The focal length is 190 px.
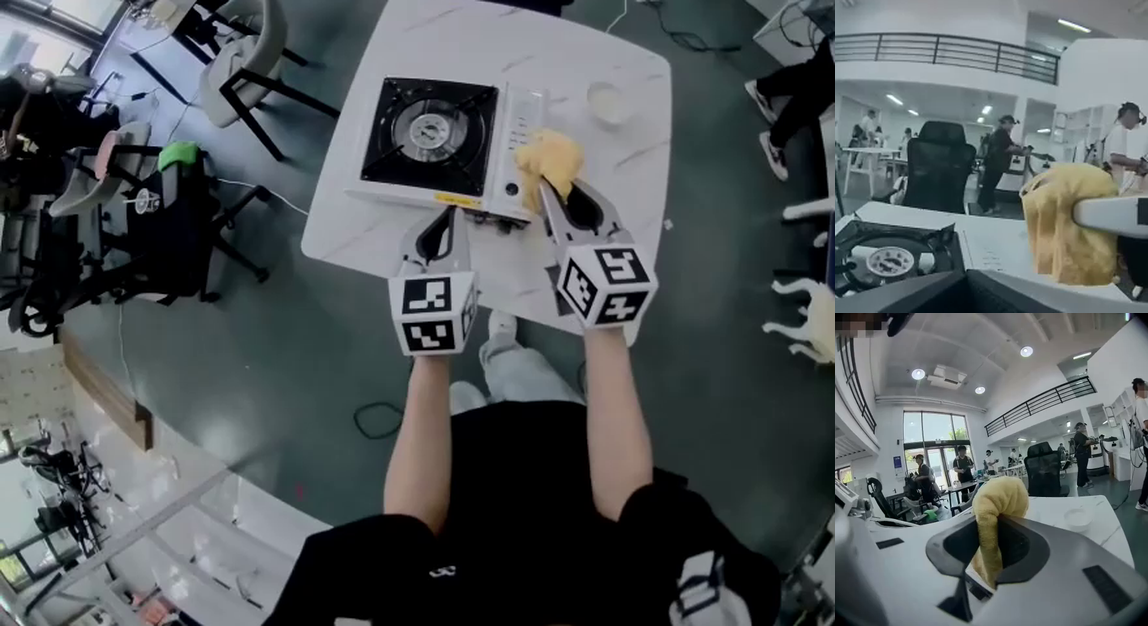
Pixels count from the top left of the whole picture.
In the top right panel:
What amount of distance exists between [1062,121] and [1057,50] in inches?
108.53

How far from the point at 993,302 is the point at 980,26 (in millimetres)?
5475

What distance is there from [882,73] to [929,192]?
423.9cm

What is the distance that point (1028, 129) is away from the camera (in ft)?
15.645

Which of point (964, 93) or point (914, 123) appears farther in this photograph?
point (914, 123)

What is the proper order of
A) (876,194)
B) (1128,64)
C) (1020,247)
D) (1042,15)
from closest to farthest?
(1020,247), (876,194), (1128,64), (1042,15)

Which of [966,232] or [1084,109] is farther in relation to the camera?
[1084,109]

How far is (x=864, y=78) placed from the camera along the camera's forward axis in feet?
13.139

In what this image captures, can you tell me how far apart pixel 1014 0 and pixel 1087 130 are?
418.0cm

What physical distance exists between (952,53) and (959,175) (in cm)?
405.2

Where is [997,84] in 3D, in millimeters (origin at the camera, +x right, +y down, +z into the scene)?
(155, -1719, 4434)

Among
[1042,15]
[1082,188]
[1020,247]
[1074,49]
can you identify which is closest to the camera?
[1082,188]

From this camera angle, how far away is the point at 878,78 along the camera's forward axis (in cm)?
405.8

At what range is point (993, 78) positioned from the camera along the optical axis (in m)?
4.420

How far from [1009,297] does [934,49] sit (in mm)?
5188

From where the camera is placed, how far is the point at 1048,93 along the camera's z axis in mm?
4562

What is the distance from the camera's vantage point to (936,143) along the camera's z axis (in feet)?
4.511

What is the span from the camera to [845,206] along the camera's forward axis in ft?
6.898

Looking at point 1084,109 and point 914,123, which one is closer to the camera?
point 1084,109

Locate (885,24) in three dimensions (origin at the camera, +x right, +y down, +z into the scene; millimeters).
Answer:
(-2660, -3591, 4050)

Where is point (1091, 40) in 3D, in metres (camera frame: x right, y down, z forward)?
(1.969, -2.263, 3.289)

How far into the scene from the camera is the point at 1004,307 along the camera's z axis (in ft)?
0.230

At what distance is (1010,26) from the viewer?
176.79 inches
